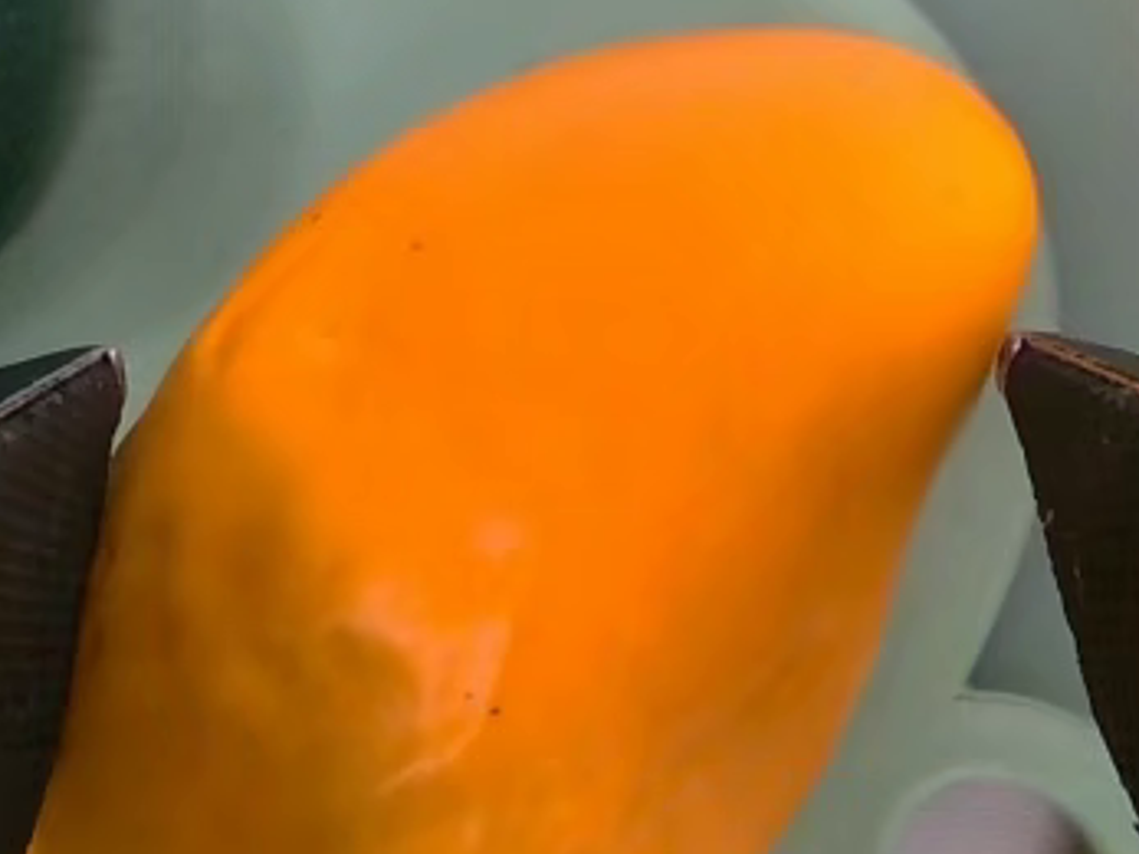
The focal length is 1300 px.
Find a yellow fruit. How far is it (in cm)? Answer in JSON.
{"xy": [520, 583], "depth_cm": 7.6}
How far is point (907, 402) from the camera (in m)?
0.089
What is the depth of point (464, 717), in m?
0.074
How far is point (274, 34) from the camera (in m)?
0.149
